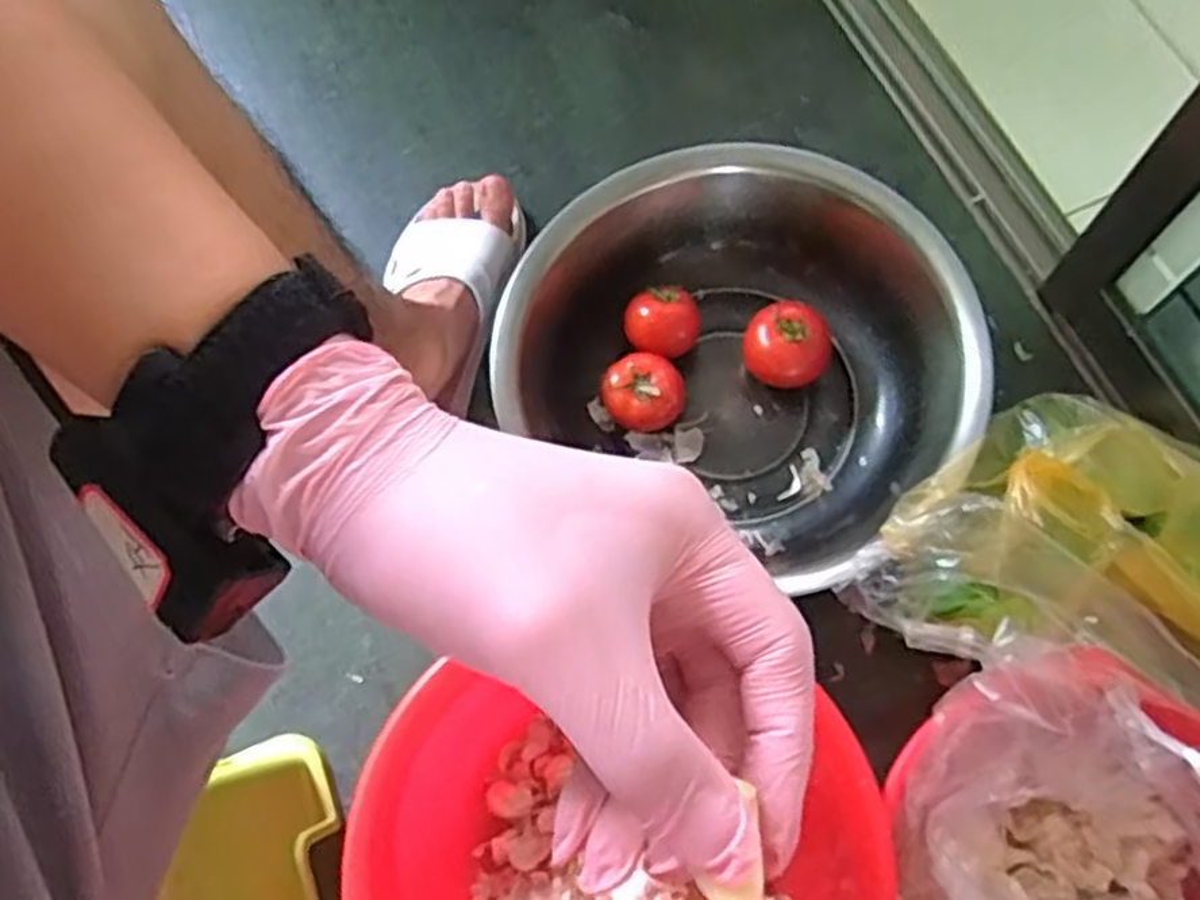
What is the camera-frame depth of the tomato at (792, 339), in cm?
79.2
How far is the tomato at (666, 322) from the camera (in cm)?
81.1
